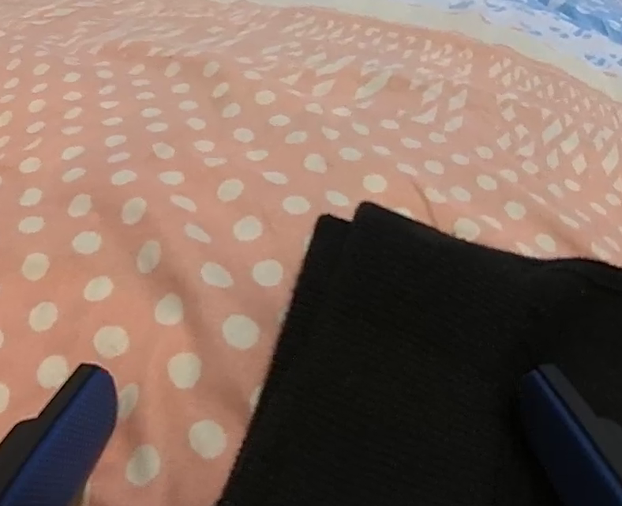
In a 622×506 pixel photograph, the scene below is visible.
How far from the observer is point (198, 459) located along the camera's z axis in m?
0.099

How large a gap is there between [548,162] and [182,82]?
0.184 metres

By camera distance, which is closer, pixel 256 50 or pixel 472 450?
pixel 472 450

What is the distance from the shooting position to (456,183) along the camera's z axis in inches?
7.33

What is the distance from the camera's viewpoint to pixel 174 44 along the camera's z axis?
0.837ft

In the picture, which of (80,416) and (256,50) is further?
(256,50)

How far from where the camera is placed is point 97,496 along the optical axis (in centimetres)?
8.9

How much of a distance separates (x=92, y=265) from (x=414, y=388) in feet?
0.320

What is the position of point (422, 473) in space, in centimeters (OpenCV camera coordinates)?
(2.2, 4.4, 8.7)

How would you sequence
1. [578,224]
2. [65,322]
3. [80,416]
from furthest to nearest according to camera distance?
[578,224]
[65,322]
[80,416]

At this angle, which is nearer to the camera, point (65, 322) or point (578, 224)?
point (65, 322)

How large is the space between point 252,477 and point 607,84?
38.0 centimetres

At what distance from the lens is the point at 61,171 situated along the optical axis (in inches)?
6.40

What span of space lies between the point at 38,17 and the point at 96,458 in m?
0.336

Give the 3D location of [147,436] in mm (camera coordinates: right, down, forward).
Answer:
(-38, 42, 101)

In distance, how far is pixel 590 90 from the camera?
29.6 centimetres

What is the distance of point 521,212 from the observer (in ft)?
0.586

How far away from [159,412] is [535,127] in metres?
0.231

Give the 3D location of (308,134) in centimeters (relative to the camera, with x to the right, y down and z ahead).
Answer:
(-0.1, -5.0, 19.8)

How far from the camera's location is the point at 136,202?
0.507 feet

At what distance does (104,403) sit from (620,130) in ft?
1.021

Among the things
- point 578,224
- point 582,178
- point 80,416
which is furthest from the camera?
point 582,178

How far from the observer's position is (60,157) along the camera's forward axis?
16.9cm
